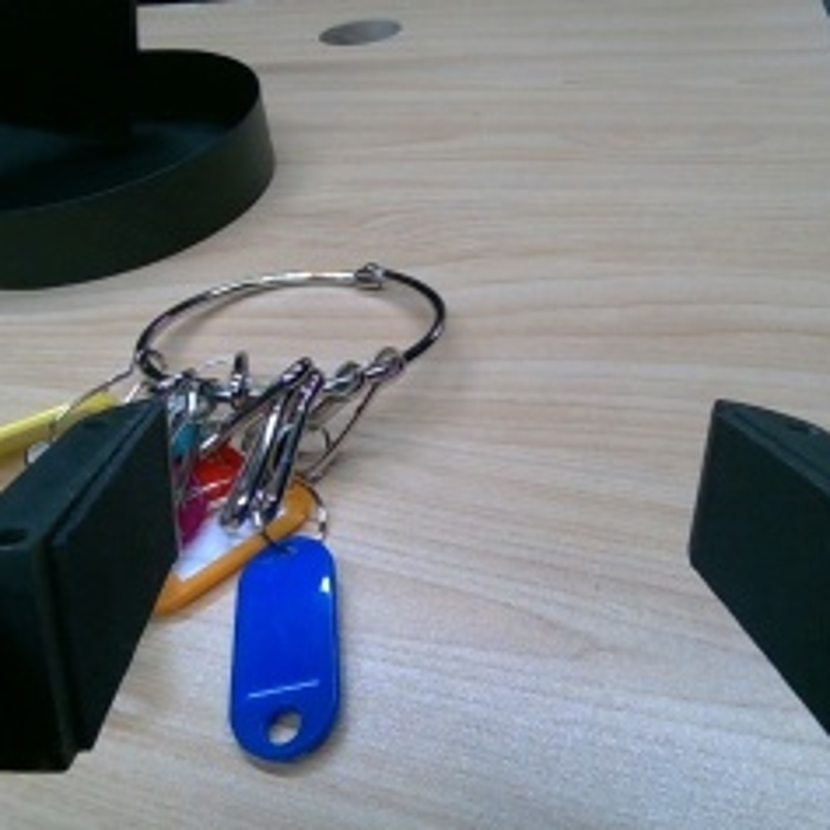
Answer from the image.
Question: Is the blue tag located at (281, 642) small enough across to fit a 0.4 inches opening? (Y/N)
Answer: N

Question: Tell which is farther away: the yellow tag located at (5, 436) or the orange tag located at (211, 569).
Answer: The yellow tag is further away.

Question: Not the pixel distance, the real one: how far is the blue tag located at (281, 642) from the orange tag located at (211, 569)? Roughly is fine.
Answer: They're about 1 inch apart.

